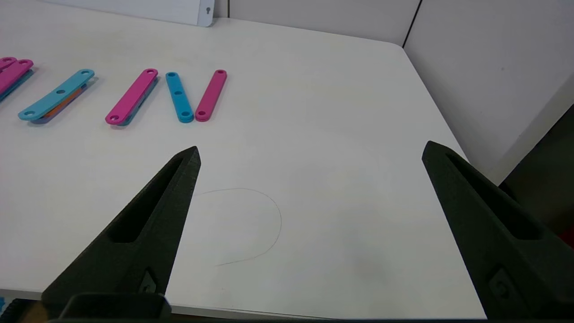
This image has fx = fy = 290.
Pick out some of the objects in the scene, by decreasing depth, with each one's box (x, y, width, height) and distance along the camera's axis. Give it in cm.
1. pink plastic strip: [195, 70, 32, 52], 36.3 cm
2. blue plastic strip: [166, 72, 28, 51], 35.9 cm
3. pink plastic strip: [105, 69, 53, 56], 34.1 cm
4. blue plastic strip: [18, 69, 77, 52], 31.7 cm

